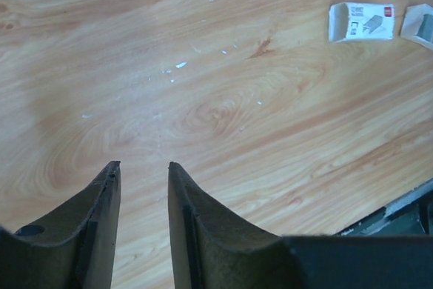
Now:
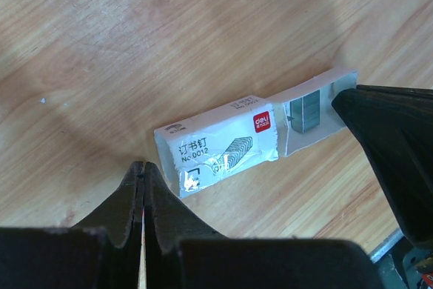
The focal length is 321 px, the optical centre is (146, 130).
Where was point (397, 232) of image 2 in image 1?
[423, 185]
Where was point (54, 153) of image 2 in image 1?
[275, 0]
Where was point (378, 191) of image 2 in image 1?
[415, 139]
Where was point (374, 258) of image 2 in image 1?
[407, 200]
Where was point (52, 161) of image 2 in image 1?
[273, 4]
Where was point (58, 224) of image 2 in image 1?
[261, 42]
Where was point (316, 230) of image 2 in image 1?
[376, 145]
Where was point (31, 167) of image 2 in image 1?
[264, 1]
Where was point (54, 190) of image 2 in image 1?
[267, 21]
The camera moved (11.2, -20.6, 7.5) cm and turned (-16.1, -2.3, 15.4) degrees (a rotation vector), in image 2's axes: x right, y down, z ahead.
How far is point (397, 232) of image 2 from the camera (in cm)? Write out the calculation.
In image 1: (423, 185)
Lens distortion: too large to triangulate
Estimated depth ~ 26.0 cm
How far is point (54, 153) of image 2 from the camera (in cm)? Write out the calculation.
In image 1: (275, 0)
Lens distortion: small
With the camera's turn undone = (275, 0) rotated by (16.1, 2.3, -15.4) degrees = (256, -166)
Shift in y = -166 - 153 = -319 px
Pixels from centre = -166 - 130 = -296 px
Depth = (focal length * move down - pixels from centre * move ahead) / shift = (321 * (-20.6) - (-296) * 7.5) / (-319) = (-6612.6 - (-2220)) / (-319) = -4392.6 / (-319) = 13.8 cm
